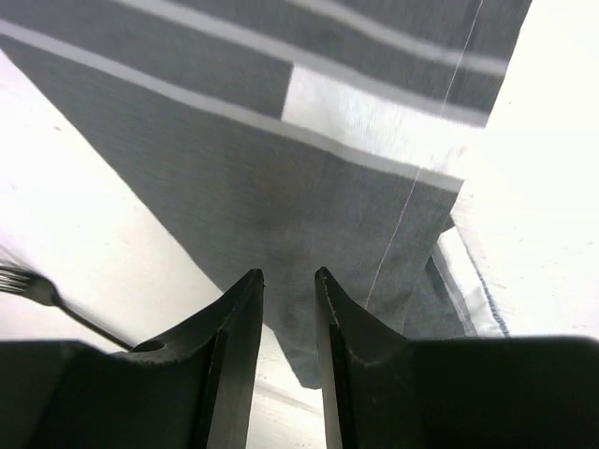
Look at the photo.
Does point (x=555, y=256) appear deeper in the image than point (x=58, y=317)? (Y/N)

N

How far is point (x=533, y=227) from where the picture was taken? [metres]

That's 0.185m.

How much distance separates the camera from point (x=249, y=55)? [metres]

The camera is 0.181m from point (x=249, y=55).

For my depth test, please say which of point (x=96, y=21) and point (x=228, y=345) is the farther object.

I'd go with point (x=96, y=21).

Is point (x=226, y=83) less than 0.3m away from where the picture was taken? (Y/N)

Y

